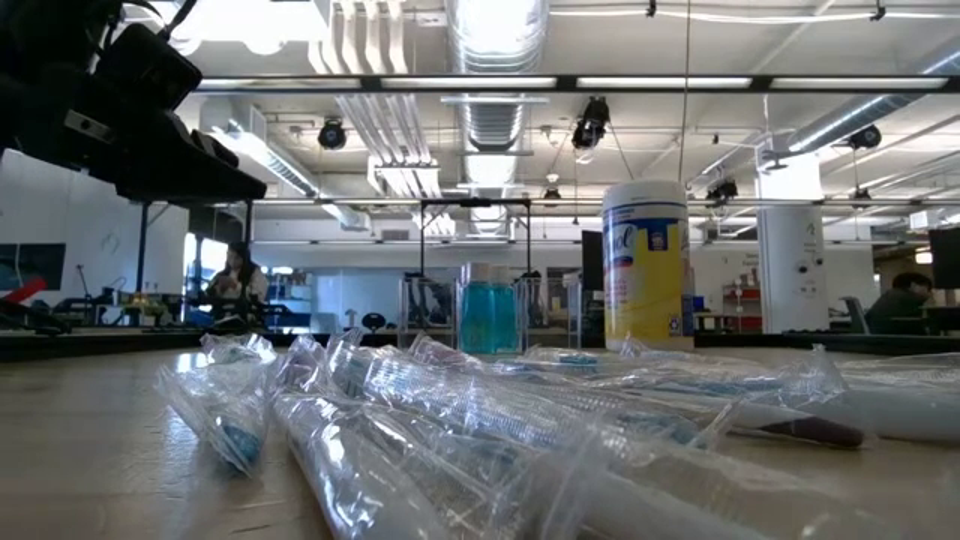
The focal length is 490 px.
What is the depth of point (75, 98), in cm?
29.3
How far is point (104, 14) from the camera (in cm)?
37.1
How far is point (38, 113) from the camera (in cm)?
26.2
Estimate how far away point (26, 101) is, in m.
0.26
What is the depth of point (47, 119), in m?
0.26
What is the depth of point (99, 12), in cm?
36.6
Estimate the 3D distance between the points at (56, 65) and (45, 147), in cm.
4.5
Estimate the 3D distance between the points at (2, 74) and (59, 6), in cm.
6.1
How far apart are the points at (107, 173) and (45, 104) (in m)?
0.08
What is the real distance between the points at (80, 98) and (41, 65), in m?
0.03
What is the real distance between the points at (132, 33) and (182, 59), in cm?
4.2
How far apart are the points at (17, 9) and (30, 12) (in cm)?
0.8
